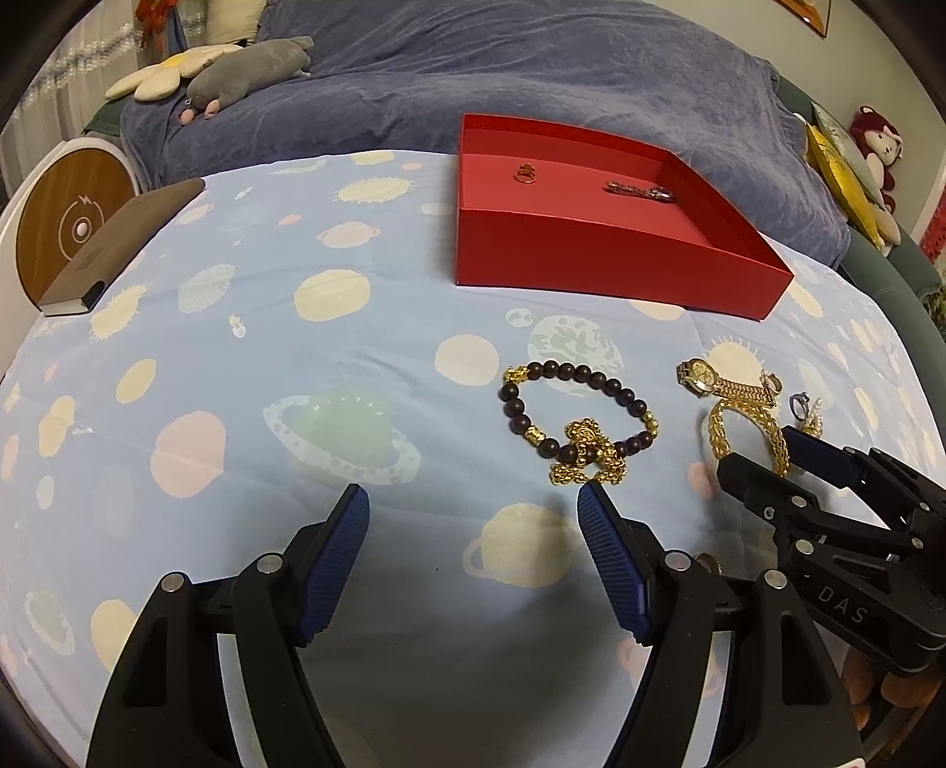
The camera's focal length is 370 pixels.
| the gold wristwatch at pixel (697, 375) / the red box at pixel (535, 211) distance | 17.7 centimetres. |
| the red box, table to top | 5.0 centimetres. |
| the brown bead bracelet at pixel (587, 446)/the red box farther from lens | The red box. |
